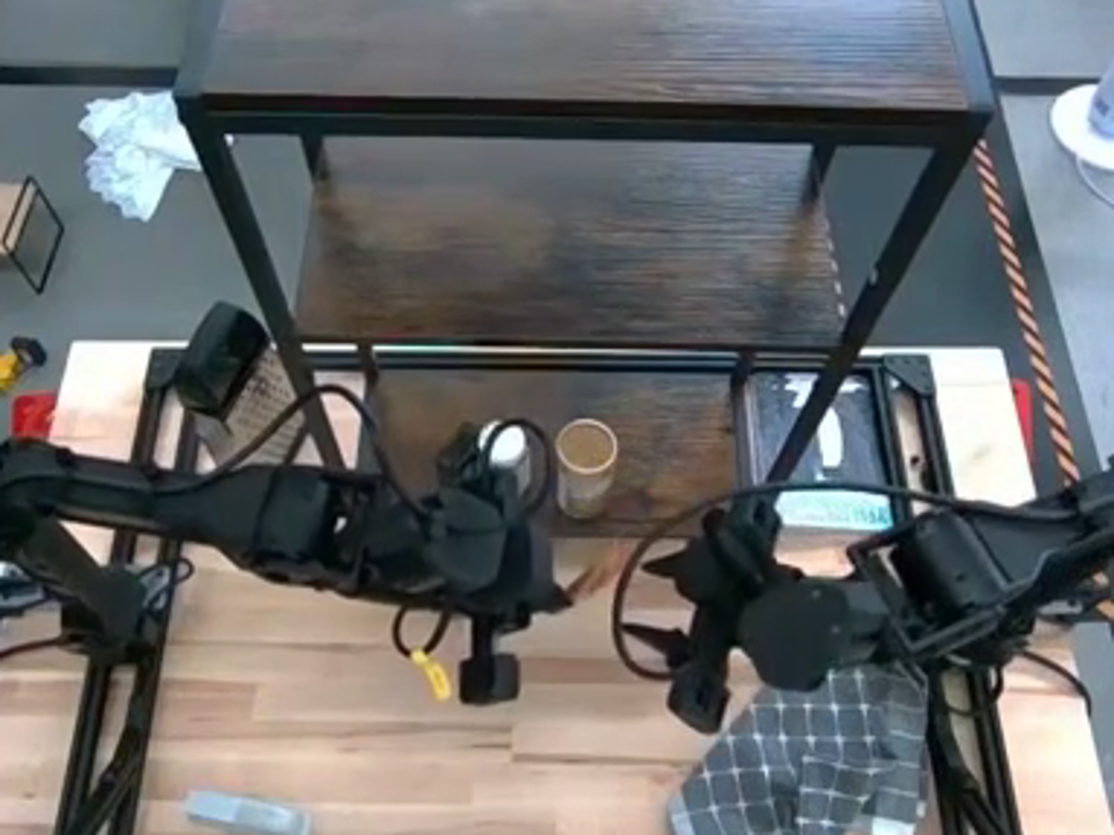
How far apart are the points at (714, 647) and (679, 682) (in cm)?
4.6
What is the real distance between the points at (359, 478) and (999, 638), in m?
0.639
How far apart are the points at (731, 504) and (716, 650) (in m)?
0.109
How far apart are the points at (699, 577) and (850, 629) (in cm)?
11.0
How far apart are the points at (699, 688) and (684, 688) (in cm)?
1.0
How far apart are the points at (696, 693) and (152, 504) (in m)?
0.387
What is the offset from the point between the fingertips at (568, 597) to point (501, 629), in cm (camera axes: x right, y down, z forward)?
-5.4, 1.8, -6.4
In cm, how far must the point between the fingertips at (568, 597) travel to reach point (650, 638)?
9.6
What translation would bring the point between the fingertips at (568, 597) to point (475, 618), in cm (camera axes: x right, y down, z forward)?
-7.4, 0.9, -6.6
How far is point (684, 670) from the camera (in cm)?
64.5
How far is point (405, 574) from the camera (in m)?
0.593
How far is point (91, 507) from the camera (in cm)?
61.1
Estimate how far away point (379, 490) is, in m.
0.620
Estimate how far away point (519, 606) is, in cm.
70.8
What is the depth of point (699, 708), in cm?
63.3
